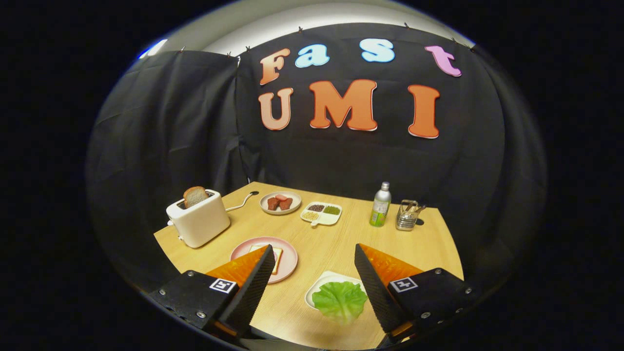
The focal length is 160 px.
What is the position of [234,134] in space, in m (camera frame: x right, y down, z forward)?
(-0.668, -0.437, 1.126)

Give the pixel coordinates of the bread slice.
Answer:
(276, 257)

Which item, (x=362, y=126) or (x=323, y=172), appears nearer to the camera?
(x=362, y=126)

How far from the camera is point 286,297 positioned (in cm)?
27.5

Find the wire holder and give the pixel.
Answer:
[407, 214]

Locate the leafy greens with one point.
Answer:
(340,301)

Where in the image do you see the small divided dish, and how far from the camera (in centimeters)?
[321, 213], 64.4 centimeters

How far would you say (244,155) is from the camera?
1.191m

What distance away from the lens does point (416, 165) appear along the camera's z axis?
2.185ft

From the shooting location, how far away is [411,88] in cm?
52.0

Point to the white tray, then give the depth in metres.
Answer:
(314, 292), 0.289 metres

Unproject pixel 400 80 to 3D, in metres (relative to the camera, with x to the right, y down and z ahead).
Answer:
(0.400, -0.552, 0.527)

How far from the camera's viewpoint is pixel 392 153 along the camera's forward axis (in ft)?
2.298

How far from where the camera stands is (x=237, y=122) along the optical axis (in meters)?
1.127

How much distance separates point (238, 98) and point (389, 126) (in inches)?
46.34

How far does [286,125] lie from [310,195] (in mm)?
510

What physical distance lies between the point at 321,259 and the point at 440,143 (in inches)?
29.86

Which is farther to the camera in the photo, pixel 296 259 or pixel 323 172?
pixel 323 172

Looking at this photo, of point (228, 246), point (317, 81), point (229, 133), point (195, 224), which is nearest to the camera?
point (195, 224)

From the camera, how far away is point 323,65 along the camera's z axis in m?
0.645

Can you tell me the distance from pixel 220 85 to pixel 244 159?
79.9 cm

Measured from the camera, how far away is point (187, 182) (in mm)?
870
